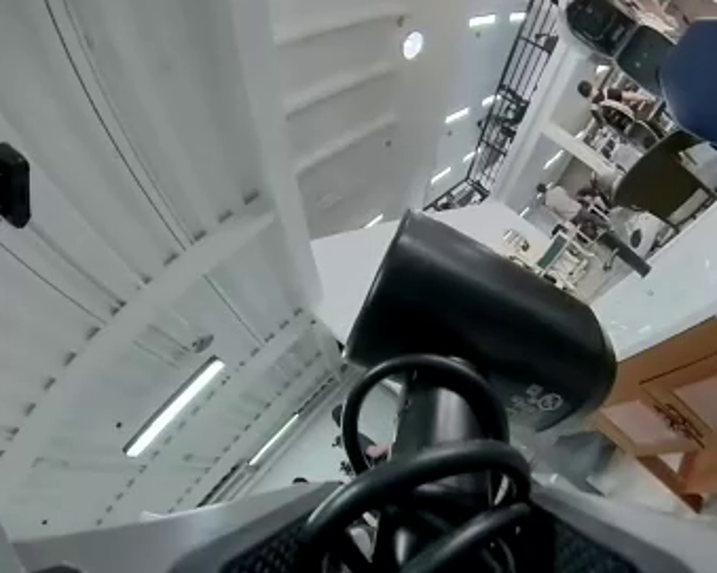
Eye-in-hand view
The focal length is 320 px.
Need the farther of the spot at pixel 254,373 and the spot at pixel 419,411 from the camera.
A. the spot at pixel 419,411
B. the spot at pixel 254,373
B. the spot at pixel 254,373

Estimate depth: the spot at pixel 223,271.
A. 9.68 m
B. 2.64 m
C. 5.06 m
B. 2.64 m

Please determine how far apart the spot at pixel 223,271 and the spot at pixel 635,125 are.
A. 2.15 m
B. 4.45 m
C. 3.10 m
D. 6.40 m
B. 4.45 m

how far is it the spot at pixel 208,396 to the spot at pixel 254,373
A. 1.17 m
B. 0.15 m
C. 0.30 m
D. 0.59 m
D. 0.59 m

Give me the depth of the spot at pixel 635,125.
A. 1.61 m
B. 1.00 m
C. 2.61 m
C. 2.61 m

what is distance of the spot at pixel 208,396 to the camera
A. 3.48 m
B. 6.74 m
A. 3.48 m

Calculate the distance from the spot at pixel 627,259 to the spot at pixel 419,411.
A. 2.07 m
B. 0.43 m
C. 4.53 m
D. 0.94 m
D. 0.94 m

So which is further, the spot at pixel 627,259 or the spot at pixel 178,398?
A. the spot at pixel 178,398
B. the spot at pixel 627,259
A. the spot at pixel 178,398

